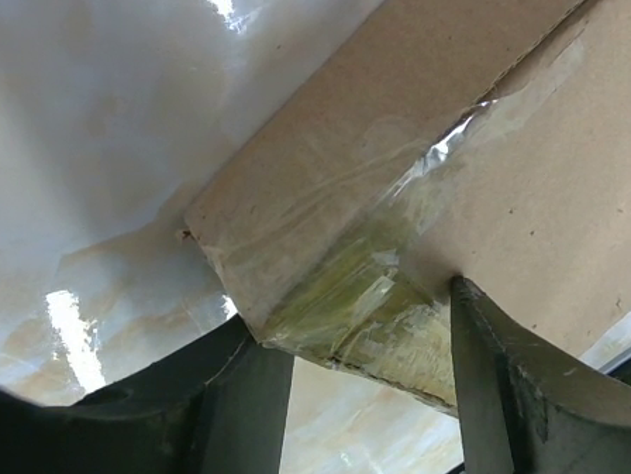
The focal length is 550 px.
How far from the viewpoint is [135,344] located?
0.445 feet

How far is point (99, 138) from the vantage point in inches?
3.84

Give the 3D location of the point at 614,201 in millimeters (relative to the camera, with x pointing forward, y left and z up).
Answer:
(158, -90, 11)

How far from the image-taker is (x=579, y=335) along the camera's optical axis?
22.7 centimetres

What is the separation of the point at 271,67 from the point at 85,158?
0.122 ft

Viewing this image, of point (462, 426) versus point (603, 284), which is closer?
point (462, 426)

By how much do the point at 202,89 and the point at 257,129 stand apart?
15 millimetres

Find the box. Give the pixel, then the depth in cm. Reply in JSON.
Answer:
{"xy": [514, 122], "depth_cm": 10.4}

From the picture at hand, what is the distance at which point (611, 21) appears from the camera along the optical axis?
0.10m

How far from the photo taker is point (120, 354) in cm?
13.5

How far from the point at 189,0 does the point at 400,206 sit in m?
0.05

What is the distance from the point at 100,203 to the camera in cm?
10.6

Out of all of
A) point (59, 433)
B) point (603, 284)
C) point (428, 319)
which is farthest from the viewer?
point (603, 284)

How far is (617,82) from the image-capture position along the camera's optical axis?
11.6 cm

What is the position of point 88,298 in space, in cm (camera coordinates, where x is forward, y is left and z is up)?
(11.9, 4.7, -1.3)

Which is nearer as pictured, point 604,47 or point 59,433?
point 59,433

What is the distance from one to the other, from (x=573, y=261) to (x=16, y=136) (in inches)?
6.08

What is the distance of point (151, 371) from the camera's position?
3.49 inches
